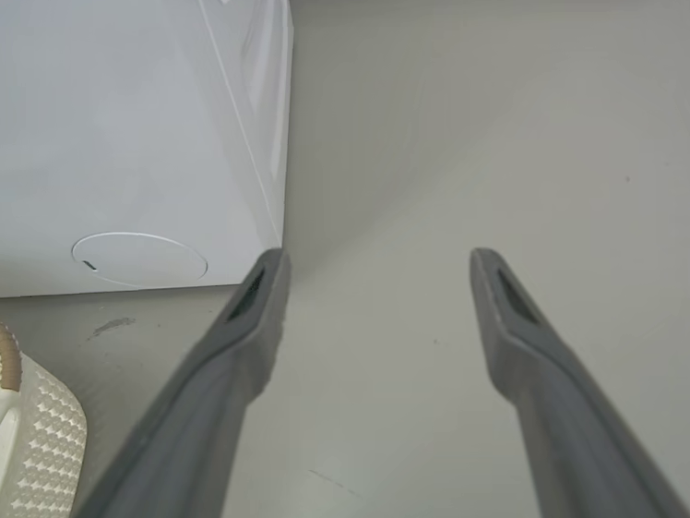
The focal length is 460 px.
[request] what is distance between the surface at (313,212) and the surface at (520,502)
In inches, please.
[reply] 14.5
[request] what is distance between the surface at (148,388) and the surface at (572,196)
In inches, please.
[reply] 20.2
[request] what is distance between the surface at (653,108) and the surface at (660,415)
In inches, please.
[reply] 16.7
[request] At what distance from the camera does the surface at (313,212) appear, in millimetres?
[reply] 560
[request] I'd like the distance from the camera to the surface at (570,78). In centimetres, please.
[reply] 63.7
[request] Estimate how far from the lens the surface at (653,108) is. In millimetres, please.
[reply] 593
